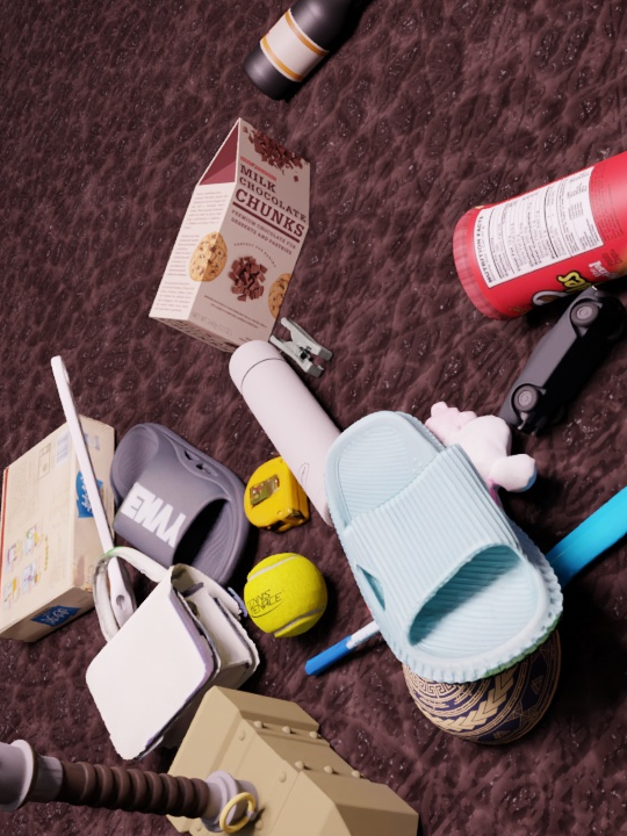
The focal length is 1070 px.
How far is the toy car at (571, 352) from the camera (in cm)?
73.6
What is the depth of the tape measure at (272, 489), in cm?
92.9
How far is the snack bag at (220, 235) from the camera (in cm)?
104.0
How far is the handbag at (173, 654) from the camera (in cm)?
93.2
